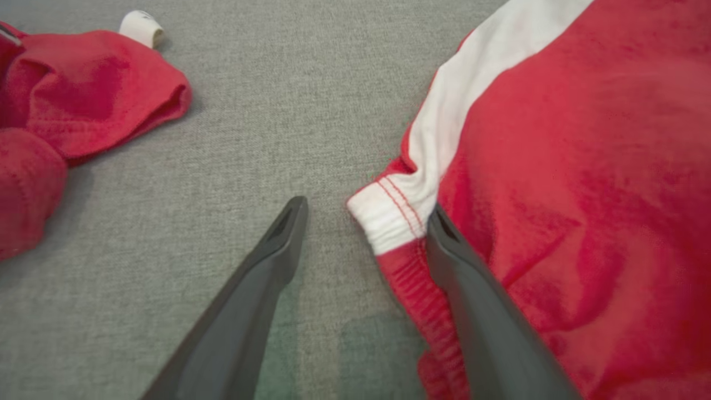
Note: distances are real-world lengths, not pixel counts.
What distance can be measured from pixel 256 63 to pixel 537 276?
160mm

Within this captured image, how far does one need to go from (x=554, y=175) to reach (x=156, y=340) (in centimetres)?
15.8

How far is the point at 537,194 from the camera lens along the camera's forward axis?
10.4cm

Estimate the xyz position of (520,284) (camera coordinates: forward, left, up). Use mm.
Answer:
(93, -57, -32)

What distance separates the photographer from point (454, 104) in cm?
12.1

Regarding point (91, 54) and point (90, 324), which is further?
point (91, 54)

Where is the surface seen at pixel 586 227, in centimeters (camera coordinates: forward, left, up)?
(10.1, -8.8, -1.4)

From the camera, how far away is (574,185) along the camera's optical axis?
0.352 ft

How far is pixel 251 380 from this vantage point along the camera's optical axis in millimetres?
63

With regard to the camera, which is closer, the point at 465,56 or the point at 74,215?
the point at 74,215

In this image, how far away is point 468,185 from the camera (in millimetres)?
107

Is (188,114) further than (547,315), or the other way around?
(188,114)

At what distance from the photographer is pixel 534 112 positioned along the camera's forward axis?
0.120 metres

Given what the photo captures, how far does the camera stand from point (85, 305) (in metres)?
0.091

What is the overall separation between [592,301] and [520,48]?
0.118 metres

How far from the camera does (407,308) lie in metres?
0.088

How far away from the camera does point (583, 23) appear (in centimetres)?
14.0

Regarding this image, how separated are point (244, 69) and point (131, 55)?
51 mm

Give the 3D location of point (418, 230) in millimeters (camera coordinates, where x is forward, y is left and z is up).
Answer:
(92, -21, -13)

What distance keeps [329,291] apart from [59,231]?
110 millimetres

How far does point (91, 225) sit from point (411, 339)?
128 mm
